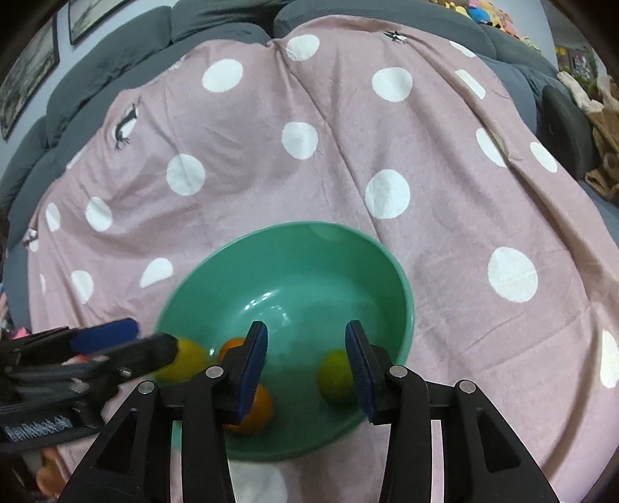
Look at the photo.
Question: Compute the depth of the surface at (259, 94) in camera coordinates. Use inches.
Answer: 11.9in.

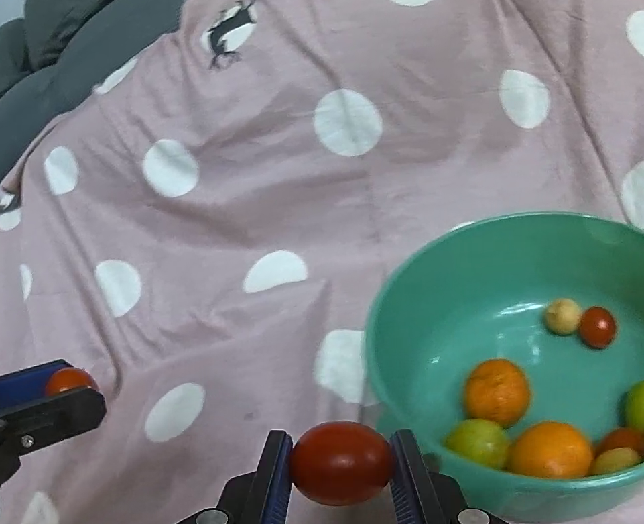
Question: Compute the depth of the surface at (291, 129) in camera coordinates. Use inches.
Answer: 16.3in.

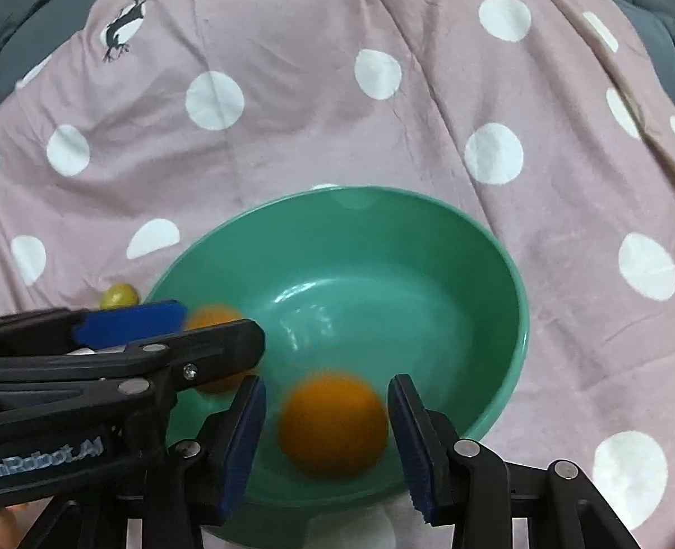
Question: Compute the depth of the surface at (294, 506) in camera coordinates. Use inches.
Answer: 3.6in.

